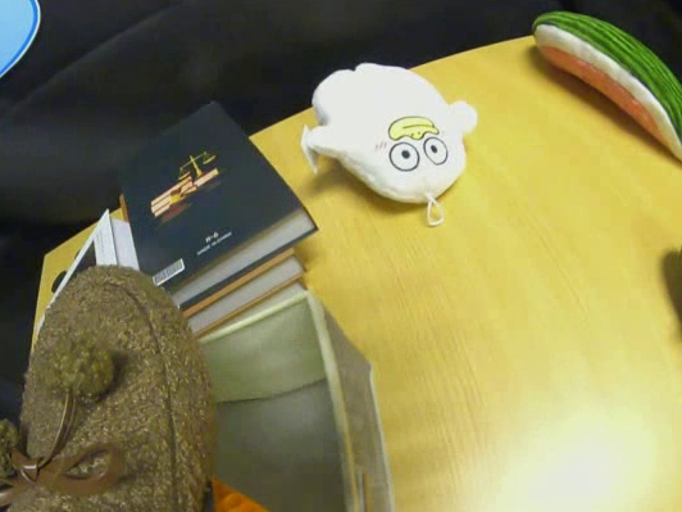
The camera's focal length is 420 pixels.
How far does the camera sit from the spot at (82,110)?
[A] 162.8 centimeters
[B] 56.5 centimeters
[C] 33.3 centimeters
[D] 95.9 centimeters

B

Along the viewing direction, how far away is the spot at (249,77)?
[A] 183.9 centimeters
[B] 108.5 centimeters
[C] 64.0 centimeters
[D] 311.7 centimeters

C

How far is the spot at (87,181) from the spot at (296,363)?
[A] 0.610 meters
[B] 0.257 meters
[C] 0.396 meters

A

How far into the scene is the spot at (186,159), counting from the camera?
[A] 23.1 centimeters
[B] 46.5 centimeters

B

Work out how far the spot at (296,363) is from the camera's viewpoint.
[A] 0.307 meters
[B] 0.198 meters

A

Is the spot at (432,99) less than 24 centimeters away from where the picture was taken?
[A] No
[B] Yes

A

